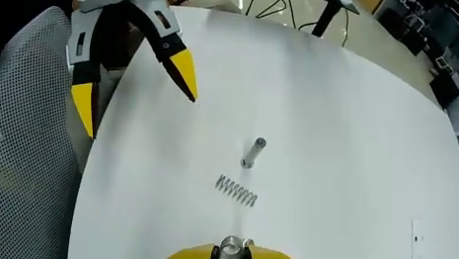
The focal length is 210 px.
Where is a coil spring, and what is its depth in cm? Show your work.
Pixel: (226, 186)
Edges: (217, 180), (255, 203)
Apparent size = √((255 − 217)² + (203 − 180)²) = 44 px
True size ≈ 5.4 cm
Depth = focal length × true size / apparent size = 210 × 5.4 / 44 = 25.8 cm
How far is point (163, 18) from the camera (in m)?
0.165
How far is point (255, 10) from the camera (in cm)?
176.4
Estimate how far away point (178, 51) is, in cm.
17.0
